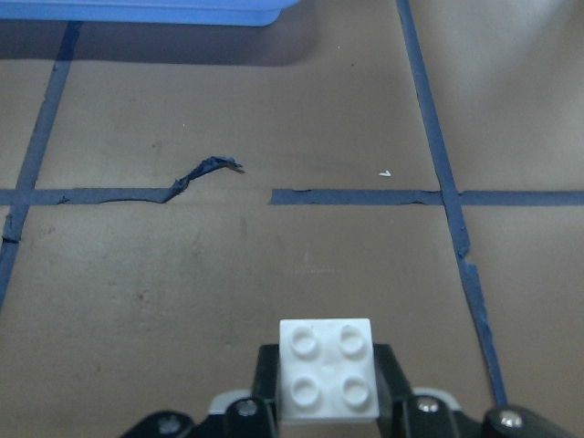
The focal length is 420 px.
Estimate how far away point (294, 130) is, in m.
0.263
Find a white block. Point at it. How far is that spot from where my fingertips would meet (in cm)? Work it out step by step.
Where the fingertips would meet: pixel (325, 371), depth ~ 16.0 cm
White block: pixel (327, 369), depth ~ 14.0 cm
Ahead = object depth - fingertip depth = 14.0 - 16.0 = -2.0 cm
Right of the fingertips ~ -0.1 cm
Down from the fingertips ~ -0.8 cm
Distance = sqrt(ahead**2 + right**2 + down**2) = sqrt((-2.0)**2 + (-0.1)**2 + (-0.8)**2) = 2.2 cm
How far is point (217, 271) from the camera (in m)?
0.217
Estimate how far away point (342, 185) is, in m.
0.246
